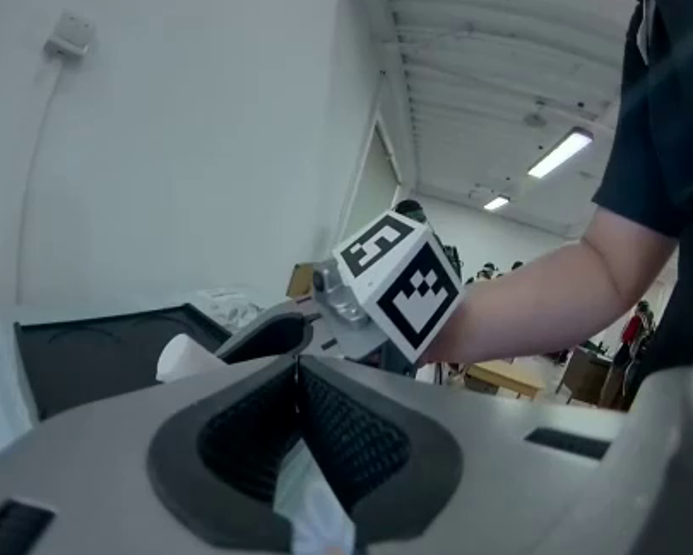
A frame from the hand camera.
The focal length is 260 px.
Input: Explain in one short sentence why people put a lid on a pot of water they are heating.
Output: A lid traps heat so the water boils faster.
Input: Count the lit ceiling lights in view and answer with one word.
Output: Two
Input: Report the depth value at the cylinder seen at column 189, row 357. Measure in metres.
Output: About 0.149 m.
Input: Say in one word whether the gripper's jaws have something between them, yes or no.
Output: Yes
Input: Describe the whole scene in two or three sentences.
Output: A grey gripper with dark textured jaws fills the foreground, and beyond it is a cube with black and white markers beside a person's bare forearm. A black tray and a white rolled object sit on the left next to a plain white wall. In the background is a large room with a white ceiling, lights, tables and some people.
Input: Find the depth of the box seen at column 108, row 353. Measure in metres.
Output: 0.206 m from the camera.
